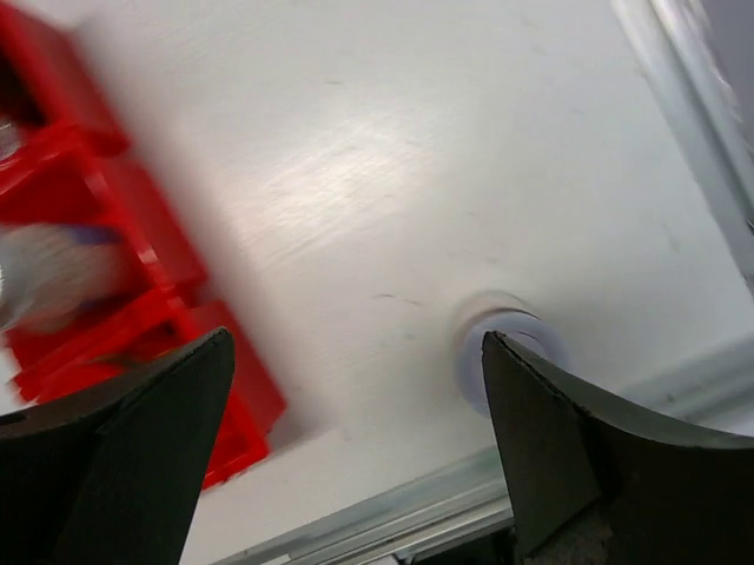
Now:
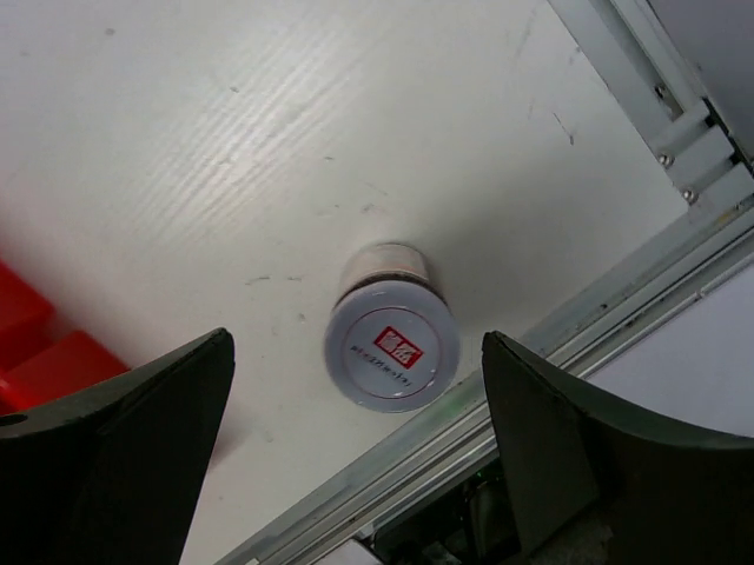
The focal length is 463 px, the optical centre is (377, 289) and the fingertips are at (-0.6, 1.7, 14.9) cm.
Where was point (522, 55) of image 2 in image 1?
[644, 167]
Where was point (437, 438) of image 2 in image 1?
[482, 485]
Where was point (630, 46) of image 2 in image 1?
[730, 181]
